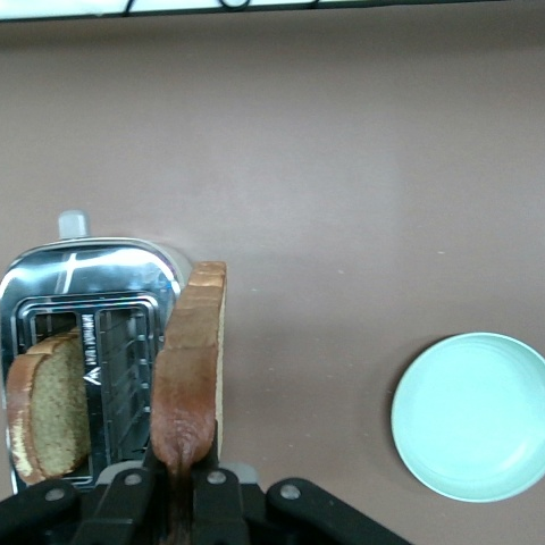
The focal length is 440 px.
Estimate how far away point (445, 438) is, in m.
0.521
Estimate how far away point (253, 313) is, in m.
0.528
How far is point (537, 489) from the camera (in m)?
0.527
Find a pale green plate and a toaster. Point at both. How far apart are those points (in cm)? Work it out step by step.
Pale green plate: pixel (478, 416), depth ≈ 51.9 cm
Toaster: pixel (77, 273), depth ≈ 34.5 cm
Difference across the image ≈ 45.5 cm
Depth difference = 51.9 - 34.5 = 17.4 cm
Total distance = √(difference across the image² + depth difference²) = √(45.5² + 17.4²) = 48.7 cm
